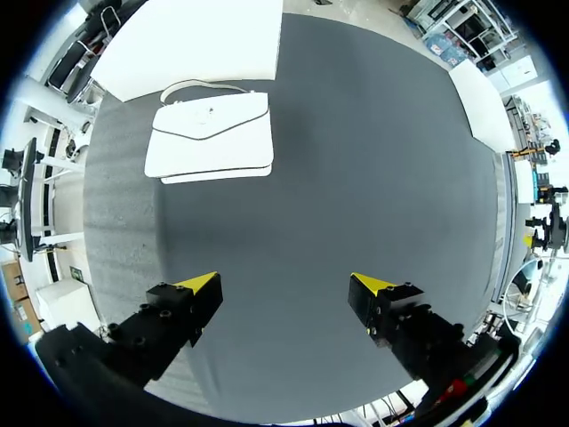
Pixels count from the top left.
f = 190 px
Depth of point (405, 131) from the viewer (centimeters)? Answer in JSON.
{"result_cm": 34.5}
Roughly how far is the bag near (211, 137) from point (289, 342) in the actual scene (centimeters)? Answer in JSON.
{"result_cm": 39.7}
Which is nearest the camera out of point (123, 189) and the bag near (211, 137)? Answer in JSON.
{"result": "bag near (211, 137)"}
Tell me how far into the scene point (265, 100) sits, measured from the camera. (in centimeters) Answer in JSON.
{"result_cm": 25.1}
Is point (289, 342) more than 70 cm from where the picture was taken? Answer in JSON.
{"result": false}
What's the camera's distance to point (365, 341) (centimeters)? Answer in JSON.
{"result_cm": 33.8}
